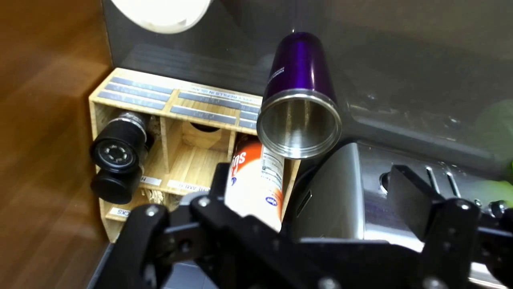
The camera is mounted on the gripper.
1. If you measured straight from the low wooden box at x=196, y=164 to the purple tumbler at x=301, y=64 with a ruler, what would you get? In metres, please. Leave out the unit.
0.268
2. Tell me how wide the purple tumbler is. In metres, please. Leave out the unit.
0.074
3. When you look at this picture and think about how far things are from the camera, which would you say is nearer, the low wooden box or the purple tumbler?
purple tumbler
